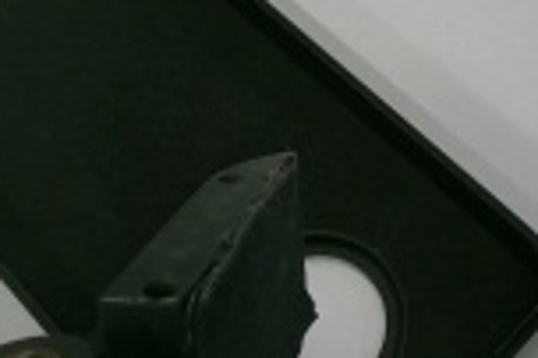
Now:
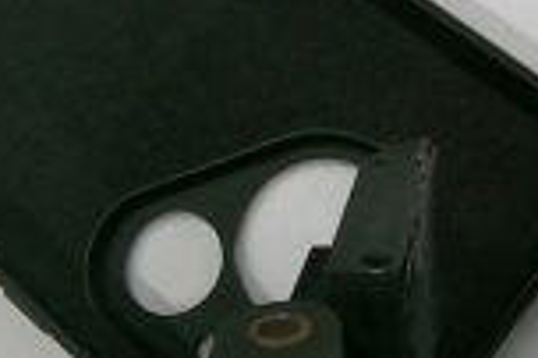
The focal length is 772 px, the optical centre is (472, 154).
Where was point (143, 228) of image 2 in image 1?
hidden
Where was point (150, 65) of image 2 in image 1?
[190, 164]
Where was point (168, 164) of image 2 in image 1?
hidden
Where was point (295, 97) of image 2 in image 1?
[307, 203]
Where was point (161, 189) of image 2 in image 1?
hidden
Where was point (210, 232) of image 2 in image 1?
hidden
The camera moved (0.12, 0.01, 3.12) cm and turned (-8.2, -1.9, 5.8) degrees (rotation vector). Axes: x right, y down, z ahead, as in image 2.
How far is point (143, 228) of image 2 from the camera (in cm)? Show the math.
In image 1: hidden, so can't triangulate
Depth ≈ 13.3 cm
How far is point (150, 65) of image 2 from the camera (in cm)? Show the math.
In image 1: (190, 164)
Lens distortion: small
Without the rotation = (190, 164) rotated by (8.2, 1.9, -5.8) degrees = (214, 81)
Parallax in x = 214 − 150 = 64 px
Pixels from centre = 214 − 472 = -258 px
Depth = (focal length × move right − pixels from centre × move ahead) / parallax = (772 × 0.12 − (-258) × 3.12) / 64 = (92.64 − (-804.96)) / 64 = 897.6 / 64 = 14.0 cm
